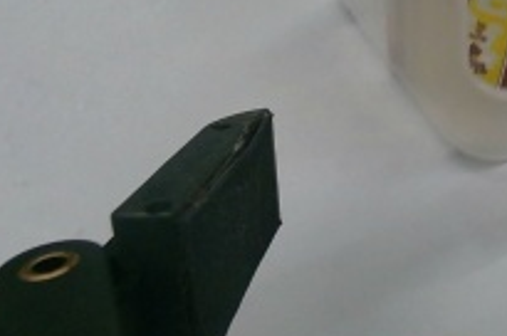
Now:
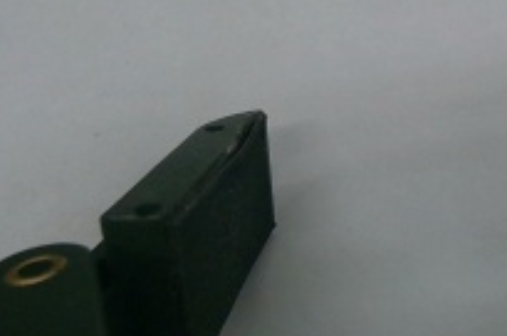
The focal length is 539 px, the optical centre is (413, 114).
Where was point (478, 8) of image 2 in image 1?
[275, 266]
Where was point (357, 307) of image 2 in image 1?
out of view
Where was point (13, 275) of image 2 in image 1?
on the gripper
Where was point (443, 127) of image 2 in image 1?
out of view
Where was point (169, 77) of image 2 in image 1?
out of view
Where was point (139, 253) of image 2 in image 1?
on the gripper
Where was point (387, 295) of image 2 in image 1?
out of view
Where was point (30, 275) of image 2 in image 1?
on the gripper
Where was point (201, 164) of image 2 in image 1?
on the gripper
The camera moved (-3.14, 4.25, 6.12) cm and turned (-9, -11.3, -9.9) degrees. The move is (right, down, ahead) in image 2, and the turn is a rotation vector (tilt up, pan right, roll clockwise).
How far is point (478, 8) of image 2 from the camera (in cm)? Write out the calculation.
Match in image 1: (275, 266)
Lens distortion: small
With the camera's turn undone = (275, 266) rotated by (9, 11.3, 9.9) degrees = (371, 159)
Shift in y = 159 - 8 = 151 px
Pixels from centre = 159 - 114 = 45 px
Depth = (focal length * move down - pixels from centre * move ahead) / shift = (539 * 4.25 - 45 * 6.12) / 151 = (2290.75 - 275.4) / 151 = 2015.35 / 151 = 13.3 cm
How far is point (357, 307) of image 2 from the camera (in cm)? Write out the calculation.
Match in image 1: out of view, so can't triangulate
Estimated depth: about 9.9 cm
